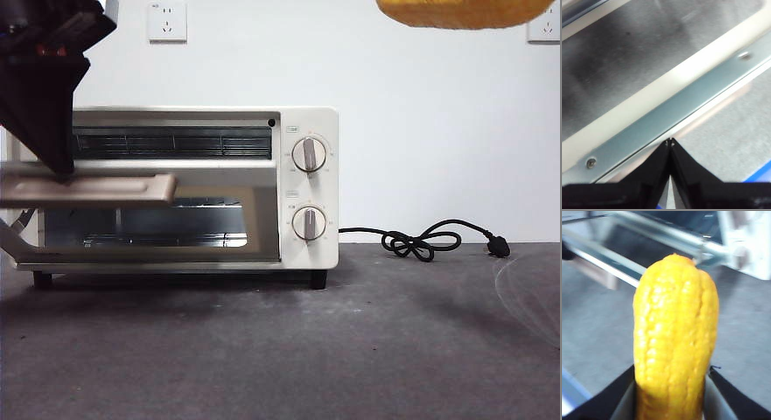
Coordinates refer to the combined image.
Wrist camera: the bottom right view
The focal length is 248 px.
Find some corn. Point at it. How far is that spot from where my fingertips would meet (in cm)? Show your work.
Where the fingertips would meet: at (670, 370), depth ≈ 13.4 cm
Corn: at (675, 356), depth ≈ 10.0 cm
Ahead = object depth − fingertip depth = 10.0 − 13.4 = -3.4 cm
Right of the fingertips ≈ 0.2 cm
Down from the fingertips ≈ -1.2 cm
Total distance = √(ahead² + right² + down²) = √((-3.4)² + 0.2² + (-1.2)²) = 3.6 cm
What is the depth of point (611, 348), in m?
0.417
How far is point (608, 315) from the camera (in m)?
0.447
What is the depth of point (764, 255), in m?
0.307
